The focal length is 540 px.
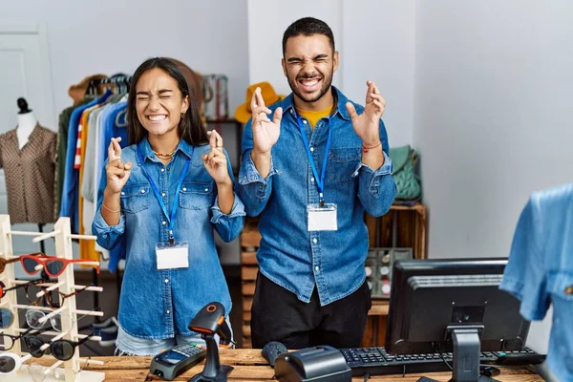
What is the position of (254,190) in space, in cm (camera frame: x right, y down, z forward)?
(-11, 0, 188)

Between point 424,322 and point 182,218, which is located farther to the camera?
point 182,218

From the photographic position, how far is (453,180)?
2.64 metres

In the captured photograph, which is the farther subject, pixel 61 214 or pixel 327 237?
pixel 61 214

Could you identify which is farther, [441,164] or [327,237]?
[441,164]

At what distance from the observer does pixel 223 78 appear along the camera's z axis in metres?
4.37

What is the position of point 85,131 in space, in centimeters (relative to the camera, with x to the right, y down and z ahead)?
(-118, -35, 313)

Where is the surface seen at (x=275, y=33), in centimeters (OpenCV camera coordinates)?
(-7, -103, 353)

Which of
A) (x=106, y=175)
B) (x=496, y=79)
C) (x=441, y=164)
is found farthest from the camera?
(x=441, y=164)

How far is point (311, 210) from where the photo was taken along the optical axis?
1904 millimetres

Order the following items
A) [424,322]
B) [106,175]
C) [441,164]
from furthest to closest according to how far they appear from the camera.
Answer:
1. [441,164]
2. [106,175]
3. [424,322]

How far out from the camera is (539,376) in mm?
1512

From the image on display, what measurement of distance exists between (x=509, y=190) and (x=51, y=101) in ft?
13.2

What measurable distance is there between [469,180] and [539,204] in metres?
1.46

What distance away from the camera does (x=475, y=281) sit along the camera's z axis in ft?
4.36

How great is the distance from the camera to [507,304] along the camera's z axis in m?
1.36

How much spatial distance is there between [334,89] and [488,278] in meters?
1.00

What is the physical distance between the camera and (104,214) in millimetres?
1766

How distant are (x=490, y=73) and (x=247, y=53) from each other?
9.10 feet

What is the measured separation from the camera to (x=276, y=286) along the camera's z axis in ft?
6.47

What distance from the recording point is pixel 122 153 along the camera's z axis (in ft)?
6.15

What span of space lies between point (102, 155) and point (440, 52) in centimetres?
194

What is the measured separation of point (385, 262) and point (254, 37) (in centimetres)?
168
